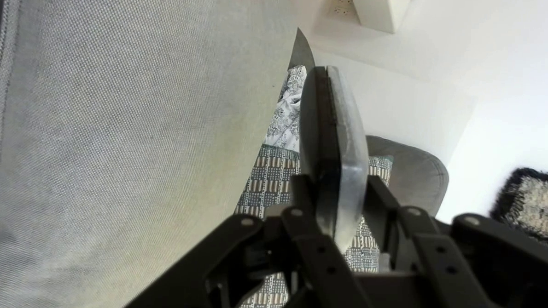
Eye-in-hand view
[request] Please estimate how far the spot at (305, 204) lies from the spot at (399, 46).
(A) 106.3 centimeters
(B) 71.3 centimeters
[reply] A
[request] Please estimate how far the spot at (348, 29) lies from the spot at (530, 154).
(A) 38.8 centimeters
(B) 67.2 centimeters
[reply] B
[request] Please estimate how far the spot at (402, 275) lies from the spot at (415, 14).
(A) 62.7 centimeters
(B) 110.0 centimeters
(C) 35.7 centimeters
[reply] B
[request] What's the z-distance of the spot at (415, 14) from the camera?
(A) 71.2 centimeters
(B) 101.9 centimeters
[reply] B
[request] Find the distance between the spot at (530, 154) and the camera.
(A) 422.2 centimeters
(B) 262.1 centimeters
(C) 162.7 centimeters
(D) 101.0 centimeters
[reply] D
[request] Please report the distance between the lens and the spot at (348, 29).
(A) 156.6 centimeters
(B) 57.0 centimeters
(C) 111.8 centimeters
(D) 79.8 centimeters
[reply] C
